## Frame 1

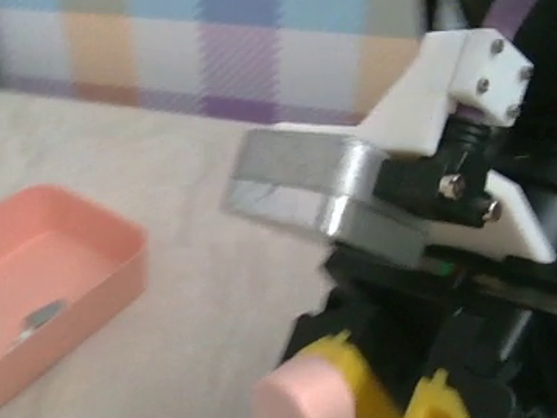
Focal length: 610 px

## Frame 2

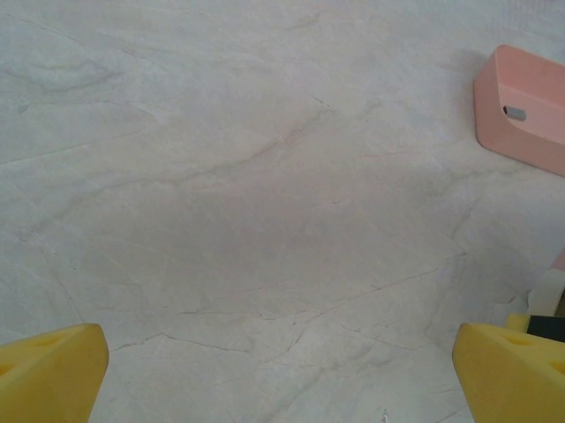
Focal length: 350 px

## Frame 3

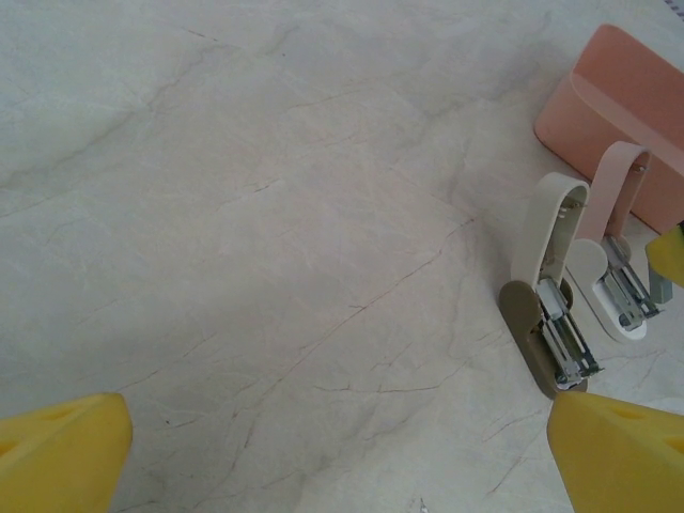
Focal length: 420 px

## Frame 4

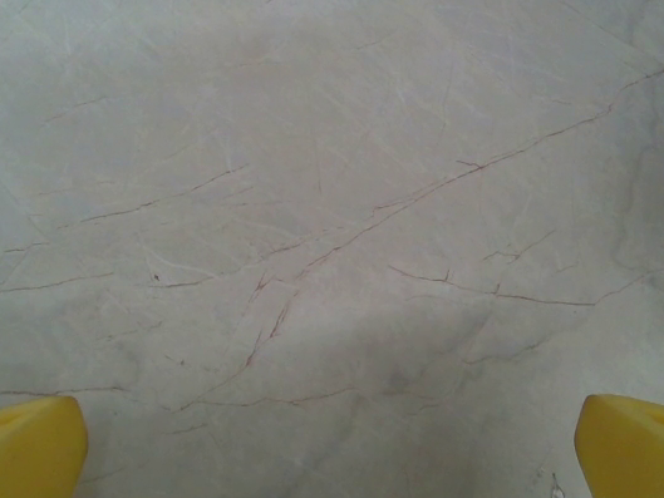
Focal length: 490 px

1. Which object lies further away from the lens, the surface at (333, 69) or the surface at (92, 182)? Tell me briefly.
The surface at (333, 69) is more distant.
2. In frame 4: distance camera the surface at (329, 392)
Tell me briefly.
Somewhere near 118 millimetres.
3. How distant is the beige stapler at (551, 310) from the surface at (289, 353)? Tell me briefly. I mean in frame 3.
Close to 134 millimetres.
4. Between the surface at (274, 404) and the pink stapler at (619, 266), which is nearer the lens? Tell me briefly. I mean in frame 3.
The surface at (274, 404) is nearer the lens.
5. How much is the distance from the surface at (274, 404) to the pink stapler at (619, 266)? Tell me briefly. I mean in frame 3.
211 millimetres
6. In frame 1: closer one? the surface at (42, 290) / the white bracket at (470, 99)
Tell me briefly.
That's the white bracket at (470, 99).
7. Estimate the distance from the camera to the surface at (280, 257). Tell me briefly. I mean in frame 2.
Its depth is about 271 millimetres.
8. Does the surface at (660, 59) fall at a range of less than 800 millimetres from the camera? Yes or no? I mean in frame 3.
yes
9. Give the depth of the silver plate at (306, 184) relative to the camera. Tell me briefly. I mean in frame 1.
I'd say 144 millimetres.
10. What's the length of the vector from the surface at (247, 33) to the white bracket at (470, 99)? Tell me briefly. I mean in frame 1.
Best guess: 580 millimetres.
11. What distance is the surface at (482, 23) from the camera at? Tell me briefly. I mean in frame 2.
Around 485 millimetres.
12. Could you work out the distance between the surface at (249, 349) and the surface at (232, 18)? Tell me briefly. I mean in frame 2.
Approximately 339 millimetres.
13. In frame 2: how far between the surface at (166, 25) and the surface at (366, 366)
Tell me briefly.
Estimated: 365 millimetres.
